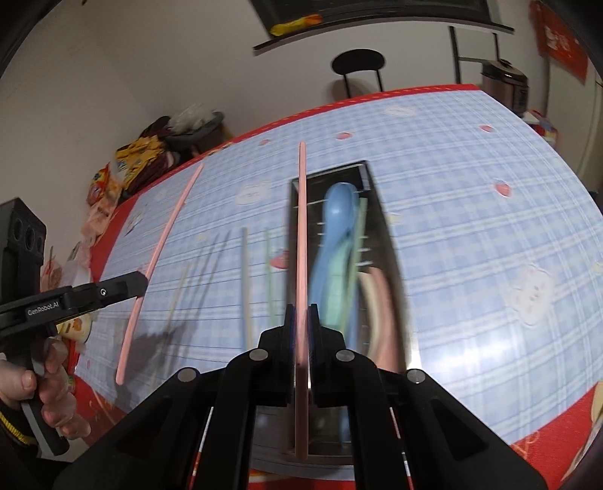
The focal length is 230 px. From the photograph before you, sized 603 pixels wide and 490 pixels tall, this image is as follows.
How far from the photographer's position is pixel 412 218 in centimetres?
22.9

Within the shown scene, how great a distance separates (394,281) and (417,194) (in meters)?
0.135

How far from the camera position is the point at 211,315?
258 mm

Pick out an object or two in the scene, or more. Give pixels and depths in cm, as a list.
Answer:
- counter [490,225]: 18.6 cm
- tray [367,176]: 23.1 cm

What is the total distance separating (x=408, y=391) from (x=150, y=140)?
4.066ft

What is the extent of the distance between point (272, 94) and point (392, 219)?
1146 mm

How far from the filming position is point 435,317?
16.9 centimetres

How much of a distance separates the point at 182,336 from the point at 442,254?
31.3 cm

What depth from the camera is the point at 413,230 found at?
22.2 centimetres

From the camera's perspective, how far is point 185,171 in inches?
21.80

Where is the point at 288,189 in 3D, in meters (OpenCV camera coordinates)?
(-0.016, -0.089, 0.331)

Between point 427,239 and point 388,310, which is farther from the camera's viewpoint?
point 427,239

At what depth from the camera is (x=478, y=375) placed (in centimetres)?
12.5

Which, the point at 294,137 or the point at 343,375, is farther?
the point at 294,137

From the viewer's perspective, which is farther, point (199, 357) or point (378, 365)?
point (199, 357)

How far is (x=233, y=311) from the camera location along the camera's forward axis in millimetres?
249

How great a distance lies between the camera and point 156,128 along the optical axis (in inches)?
36.12

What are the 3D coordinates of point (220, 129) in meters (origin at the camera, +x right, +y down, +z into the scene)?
(-0.431, -0.659, 1.086)
